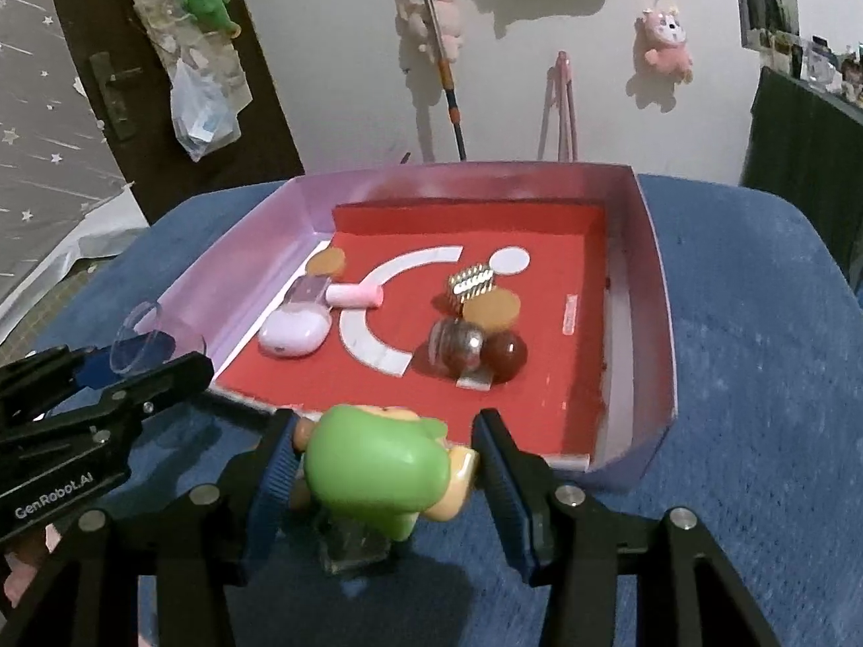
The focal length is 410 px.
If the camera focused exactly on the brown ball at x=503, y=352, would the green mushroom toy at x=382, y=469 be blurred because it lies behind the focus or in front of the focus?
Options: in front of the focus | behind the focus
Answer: in front of the focus
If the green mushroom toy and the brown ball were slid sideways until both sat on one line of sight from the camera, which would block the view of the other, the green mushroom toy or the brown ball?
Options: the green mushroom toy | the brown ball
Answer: the green mushroom toy
